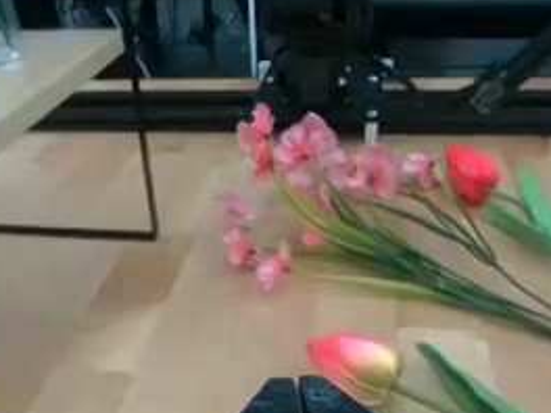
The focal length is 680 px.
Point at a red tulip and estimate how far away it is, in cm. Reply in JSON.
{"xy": [353, 359], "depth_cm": 32.2}
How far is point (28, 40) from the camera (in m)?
0.405
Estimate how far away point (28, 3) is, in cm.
191.8
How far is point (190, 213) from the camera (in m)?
0.525
